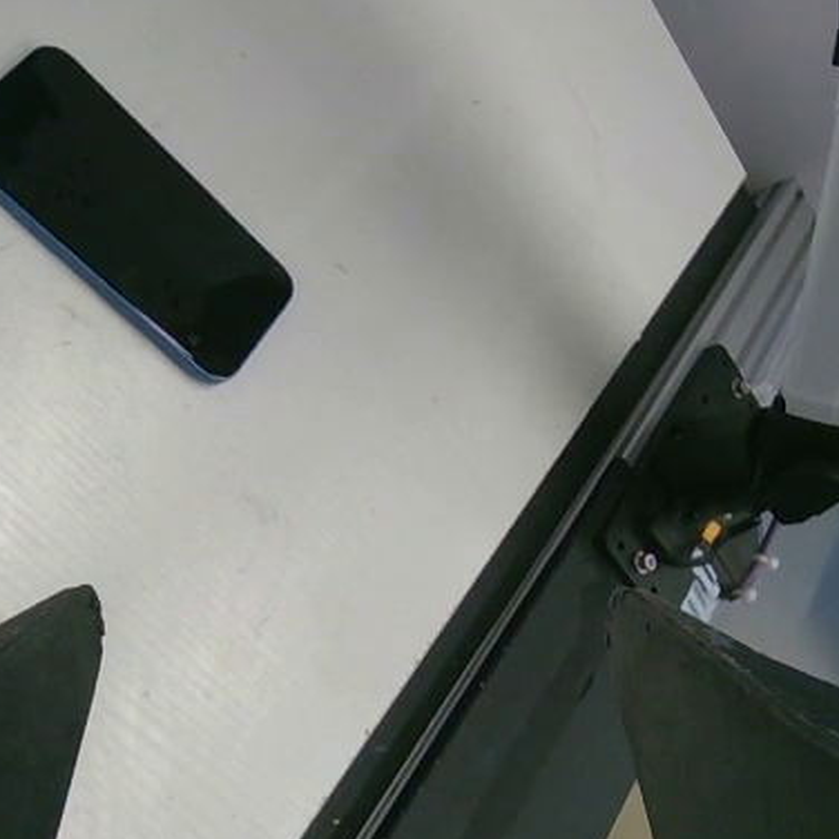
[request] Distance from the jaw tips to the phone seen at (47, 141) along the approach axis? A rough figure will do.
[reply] 26 centimeters.
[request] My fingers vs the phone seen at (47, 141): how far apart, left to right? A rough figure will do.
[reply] 13 centimeters left.
